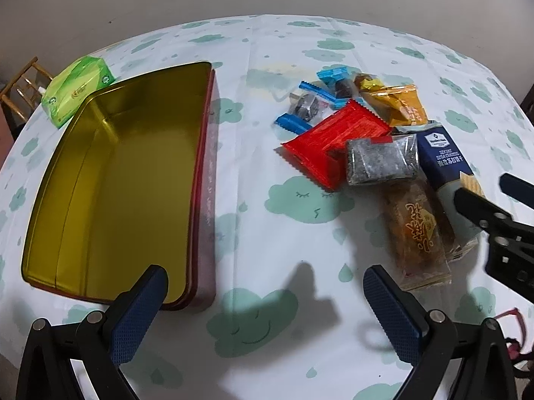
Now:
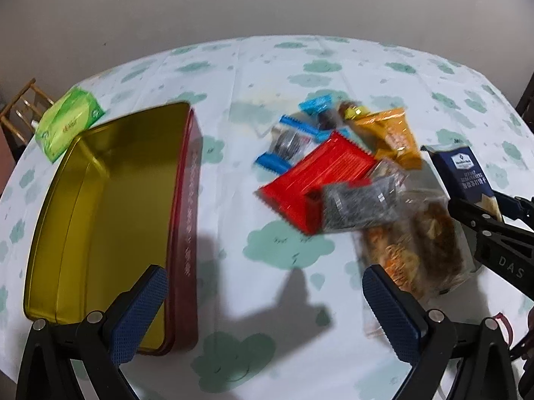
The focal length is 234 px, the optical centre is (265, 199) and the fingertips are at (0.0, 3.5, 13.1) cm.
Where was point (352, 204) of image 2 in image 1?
[374, 159]
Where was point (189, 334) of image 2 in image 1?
[207, 290]
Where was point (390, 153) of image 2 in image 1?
[404, 123]
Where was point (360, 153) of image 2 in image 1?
[376, 120]
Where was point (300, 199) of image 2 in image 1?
[321, 156]
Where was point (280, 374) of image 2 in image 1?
[304, 333]
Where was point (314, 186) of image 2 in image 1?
[334, 144]
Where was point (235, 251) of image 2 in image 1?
[256, 204]
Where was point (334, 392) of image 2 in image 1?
[357, 355]
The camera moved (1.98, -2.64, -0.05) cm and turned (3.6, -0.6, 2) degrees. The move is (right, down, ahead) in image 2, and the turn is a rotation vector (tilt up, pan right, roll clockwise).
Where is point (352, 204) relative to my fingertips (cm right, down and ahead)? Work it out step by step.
Match in image 1: (374, 159)
Lens distortion: too large to triangulate
Estimated depth ~ 16.1 cm
Right of the camera ~ 6.3 cm
Down from the camera ~ 0.3 cm
Offset = (right, down, depth) - fingertips = (6.3, 0.3, 16.1) - (0.0, 3.5, 13.1) = (6.3, -3.2, 3.0) cm
Is that point where the fingertips would close? no
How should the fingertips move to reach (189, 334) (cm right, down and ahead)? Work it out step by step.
Match in image 1: (207, 290)
Lens distortion: too large to triangulate
Estimated depth ~ 13.7 cm
Right of the camera ~ -5.3 cm
Down from the camera ~ 9.4 cm
Offset = (right, down, depth) - fingertips = (-5.3, 9.4, 13.7) - (0.0, 3.5, 13.1) = (-5.3, 5.9, 0.6) cm
Is that point where the fingertips would close? no
